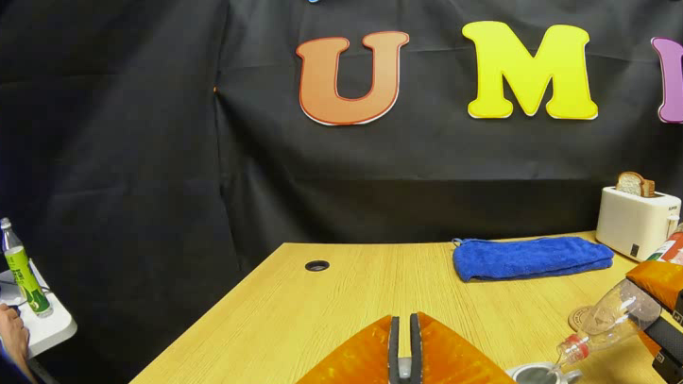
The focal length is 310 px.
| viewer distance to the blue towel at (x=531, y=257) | 19 inches |
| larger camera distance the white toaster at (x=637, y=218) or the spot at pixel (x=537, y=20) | the spot at pixel (x=537, y=20) |
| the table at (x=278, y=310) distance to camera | 18 inches |
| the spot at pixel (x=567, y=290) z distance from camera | 15 inches |
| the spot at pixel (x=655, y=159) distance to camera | 18 inches |
